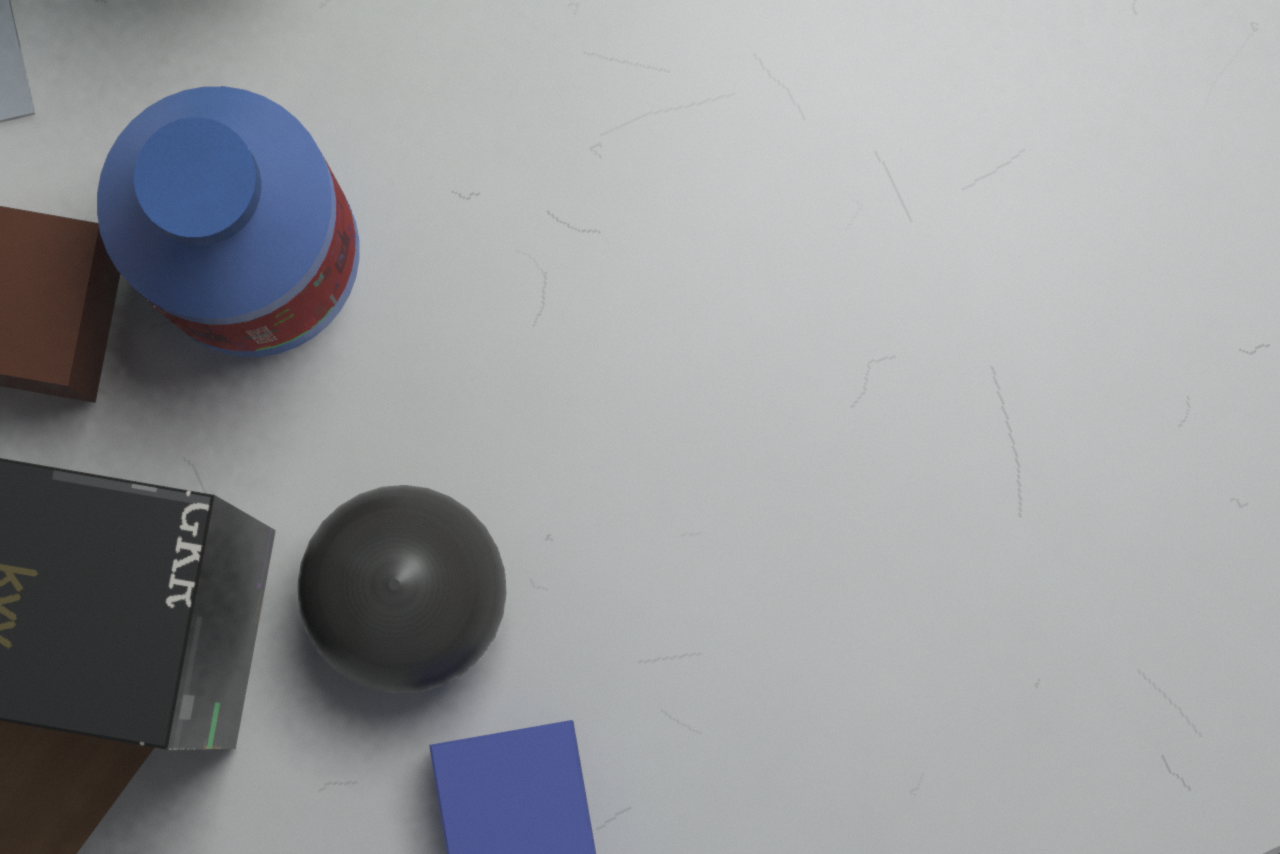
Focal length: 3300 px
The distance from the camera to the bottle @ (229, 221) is 812 mm.
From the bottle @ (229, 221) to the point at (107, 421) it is 137 mm.
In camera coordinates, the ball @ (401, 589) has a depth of 869 mm.
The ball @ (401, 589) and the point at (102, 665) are 105 mm apart.
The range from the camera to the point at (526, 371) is 931 mm.
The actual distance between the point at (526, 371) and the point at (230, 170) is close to 145 mm.
